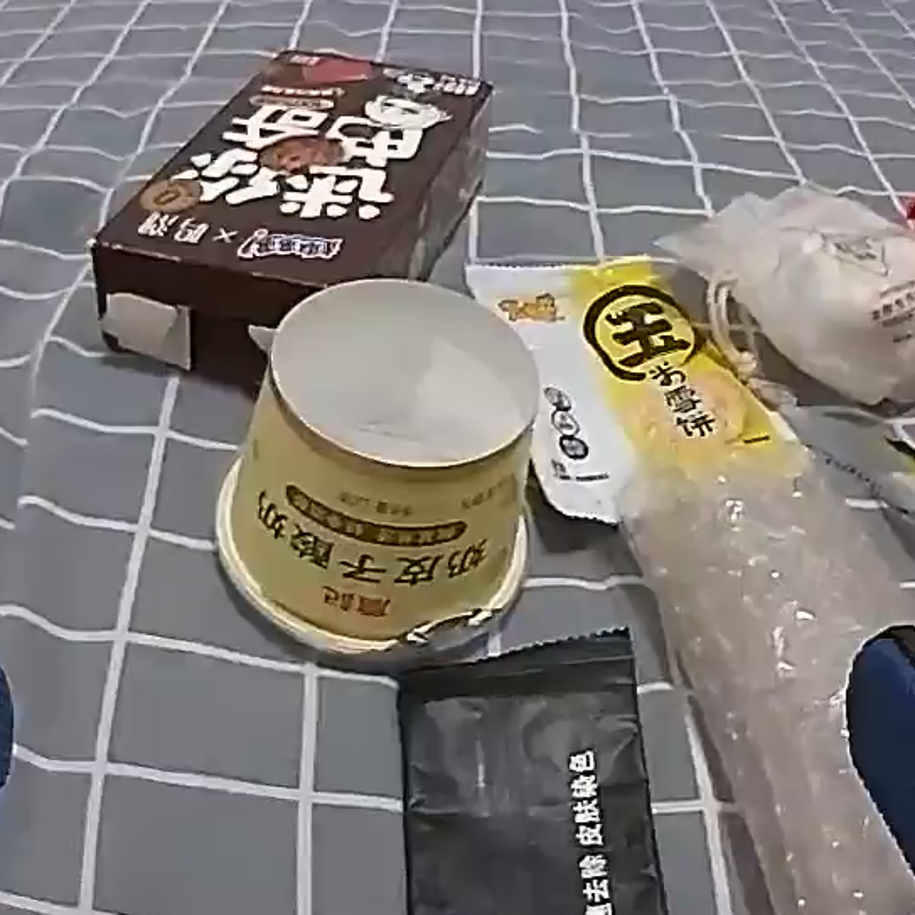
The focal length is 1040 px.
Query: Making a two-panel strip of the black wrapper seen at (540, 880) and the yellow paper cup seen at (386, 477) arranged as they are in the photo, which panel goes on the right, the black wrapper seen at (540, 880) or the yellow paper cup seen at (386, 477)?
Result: The black wrapper.
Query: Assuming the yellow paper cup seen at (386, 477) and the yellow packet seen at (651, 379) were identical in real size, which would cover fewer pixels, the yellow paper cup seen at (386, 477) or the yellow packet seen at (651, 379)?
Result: The yellow packet.
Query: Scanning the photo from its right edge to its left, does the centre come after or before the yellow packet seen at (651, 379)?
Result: After.
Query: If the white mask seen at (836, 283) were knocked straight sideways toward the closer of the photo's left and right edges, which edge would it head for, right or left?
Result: Right.
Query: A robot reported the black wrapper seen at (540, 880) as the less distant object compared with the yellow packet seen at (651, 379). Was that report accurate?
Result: Yes.
